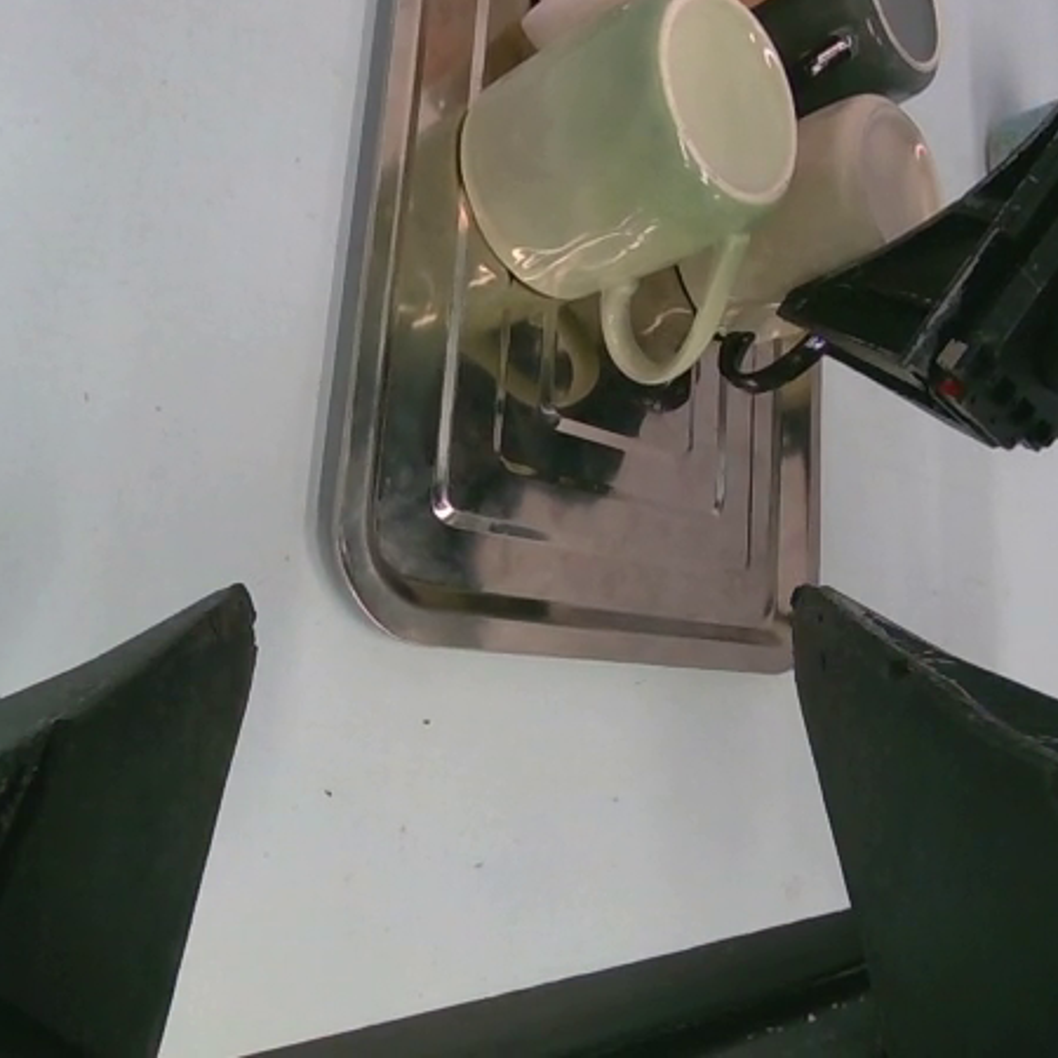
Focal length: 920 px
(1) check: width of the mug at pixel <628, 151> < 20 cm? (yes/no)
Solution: yes
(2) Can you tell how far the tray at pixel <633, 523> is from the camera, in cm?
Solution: 37.0 cm
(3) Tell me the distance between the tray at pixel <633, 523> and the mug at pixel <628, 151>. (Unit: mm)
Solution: 146 mm
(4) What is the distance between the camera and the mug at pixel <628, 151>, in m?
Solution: 0.282 m
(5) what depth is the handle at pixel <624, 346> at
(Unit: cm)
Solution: 35.5 cm
